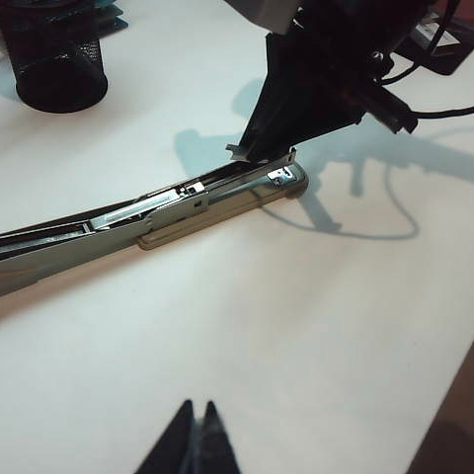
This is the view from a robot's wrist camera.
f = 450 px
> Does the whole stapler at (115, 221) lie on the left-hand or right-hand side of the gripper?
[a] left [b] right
[a] left
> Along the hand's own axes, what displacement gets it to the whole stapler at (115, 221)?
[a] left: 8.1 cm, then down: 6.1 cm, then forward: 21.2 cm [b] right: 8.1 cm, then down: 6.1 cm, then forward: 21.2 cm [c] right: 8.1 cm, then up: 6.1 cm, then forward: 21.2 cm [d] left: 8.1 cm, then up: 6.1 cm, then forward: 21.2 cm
[a] left: 8.1 cm, then down: 6.1 cm, then forward: 21.2 cm
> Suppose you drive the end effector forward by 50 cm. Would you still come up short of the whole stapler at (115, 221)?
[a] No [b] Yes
[a] No
